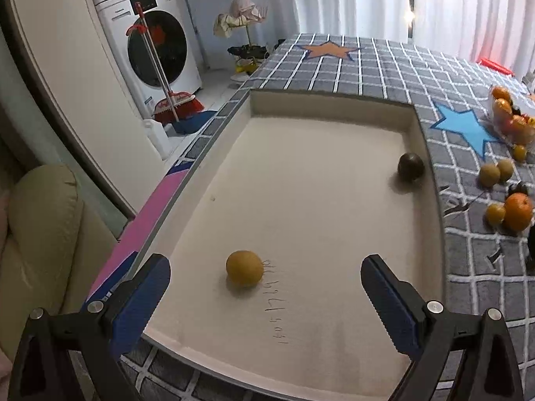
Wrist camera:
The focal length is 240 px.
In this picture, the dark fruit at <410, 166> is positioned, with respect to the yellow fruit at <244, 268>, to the right.
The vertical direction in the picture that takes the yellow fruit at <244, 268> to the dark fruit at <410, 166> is up.
